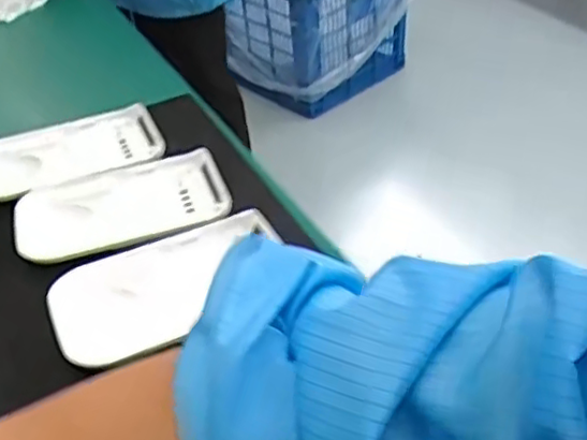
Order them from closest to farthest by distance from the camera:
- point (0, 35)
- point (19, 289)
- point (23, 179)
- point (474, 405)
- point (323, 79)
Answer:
point (474, 405) → point (19, 289) → point (23, 179) → point (0, 35) → point (323, 79)

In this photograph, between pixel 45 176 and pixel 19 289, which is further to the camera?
pixel 45 176

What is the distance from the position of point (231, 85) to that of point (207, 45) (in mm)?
89

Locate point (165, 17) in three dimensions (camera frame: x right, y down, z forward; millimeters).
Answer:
(-241, -382, 1325)

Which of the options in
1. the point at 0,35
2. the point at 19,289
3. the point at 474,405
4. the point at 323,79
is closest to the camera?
the point at 474,405

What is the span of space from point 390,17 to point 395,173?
0.560 metres

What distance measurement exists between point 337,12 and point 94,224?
169.6cm

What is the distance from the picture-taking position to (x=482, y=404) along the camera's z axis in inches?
8.88

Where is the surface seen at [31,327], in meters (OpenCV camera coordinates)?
(-0.168, 0.069, 0.452)

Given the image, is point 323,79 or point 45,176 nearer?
point 45,176

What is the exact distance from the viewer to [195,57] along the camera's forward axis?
4.506ft

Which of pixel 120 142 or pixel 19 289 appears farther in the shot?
pixel 120 142

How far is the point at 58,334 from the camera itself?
444mm

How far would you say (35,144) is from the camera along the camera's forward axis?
0.647 m

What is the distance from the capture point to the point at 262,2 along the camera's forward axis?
6.841 feet

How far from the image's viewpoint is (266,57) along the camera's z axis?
7.148 feet

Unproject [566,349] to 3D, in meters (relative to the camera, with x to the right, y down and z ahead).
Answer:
(0.079, 0.038, 0.200)

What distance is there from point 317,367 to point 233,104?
47.04 inches

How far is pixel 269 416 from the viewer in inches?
10.05

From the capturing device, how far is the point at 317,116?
219.6 centimetres

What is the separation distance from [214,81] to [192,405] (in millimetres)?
1191

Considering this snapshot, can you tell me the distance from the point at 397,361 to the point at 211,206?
0.336m

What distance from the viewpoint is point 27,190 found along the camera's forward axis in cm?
58.2
